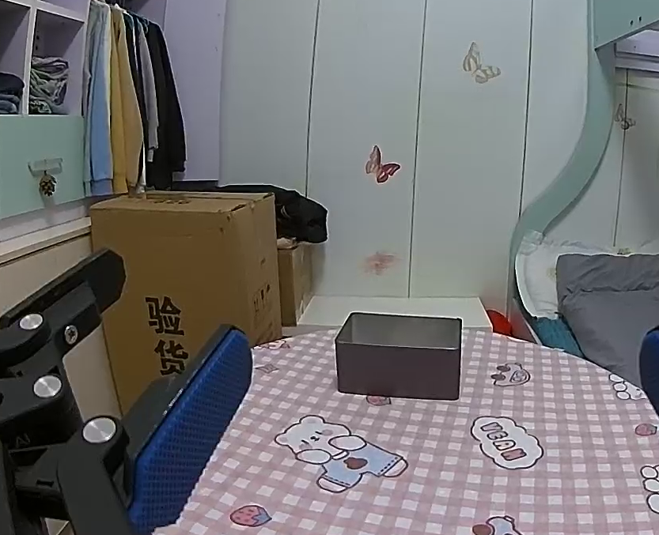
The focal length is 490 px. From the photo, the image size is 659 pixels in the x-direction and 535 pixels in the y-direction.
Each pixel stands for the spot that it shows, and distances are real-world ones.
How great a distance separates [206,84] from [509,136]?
112.4 cm

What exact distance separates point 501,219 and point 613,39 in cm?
76.1

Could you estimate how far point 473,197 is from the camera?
66.68 inches

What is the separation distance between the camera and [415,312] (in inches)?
65.25

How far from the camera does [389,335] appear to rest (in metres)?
0.621

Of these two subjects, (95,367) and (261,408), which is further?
(95,367)

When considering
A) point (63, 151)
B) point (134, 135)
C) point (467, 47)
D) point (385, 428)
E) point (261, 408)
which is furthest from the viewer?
point (467, 47)

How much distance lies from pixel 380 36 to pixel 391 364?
1405 mm

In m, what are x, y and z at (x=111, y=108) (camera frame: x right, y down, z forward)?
(-0.665, -0.428, 1.291)

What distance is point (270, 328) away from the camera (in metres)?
1.371

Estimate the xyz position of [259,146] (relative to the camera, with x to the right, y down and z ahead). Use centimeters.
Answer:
(-26.7, -43.6, 176.8)

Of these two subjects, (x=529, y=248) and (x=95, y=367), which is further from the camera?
(x=529, y=248)

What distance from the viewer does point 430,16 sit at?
154.7 cm

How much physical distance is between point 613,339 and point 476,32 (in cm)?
115.1

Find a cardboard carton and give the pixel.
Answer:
[193,276]

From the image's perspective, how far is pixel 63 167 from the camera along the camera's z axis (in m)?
1.187

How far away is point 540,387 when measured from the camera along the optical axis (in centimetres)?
54.0

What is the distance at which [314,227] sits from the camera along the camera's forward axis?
5.331 feet
